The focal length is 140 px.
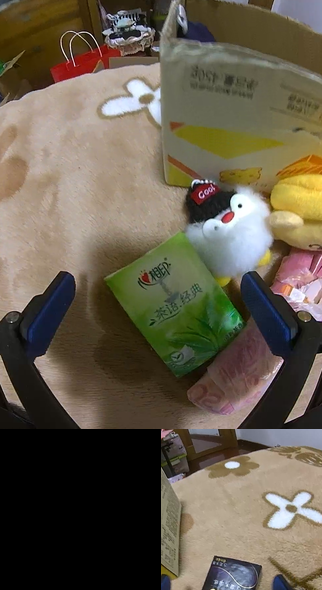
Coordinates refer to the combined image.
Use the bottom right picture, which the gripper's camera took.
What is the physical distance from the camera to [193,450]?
1662 mm

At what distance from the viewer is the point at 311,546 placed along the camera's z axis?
14.2 centimetres

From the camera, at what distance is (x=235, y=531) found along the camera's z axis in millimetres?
173

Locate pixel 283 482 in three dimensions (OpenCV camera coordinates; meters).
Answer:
(0.076, -0.050, 0.240)

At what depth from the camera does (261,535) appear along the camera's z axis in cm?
16.3

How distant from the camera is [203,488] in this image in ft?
0.84

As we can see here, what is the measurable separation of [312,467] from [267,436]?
56.76 inches

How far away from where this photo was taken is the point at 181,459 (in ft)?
4.16

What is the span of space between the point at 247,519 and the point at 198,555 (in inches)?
3.07

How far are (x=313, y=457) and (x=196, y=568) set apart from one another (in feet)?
1.24

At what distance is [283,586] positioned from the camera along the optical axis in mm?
84

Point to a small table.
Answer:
(161, 446)

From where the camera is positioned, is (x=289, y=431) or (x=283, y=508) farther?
(x=289, y=431)

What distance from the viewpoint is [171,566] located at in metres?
0.13

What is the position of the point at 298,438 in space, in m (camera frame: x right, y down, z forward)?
(0.558, -0.704, 1.149)

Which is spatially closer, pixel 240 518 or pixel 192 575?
pixel 192 575

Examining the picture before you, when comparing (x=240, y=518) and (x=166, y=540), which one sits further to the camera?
(x=240, y=518)

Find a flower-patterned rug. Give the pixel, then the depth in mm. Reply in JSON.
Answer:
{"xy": [290, 523], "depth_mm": 170}

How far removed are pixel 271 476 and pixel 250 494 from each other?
2.71 inches
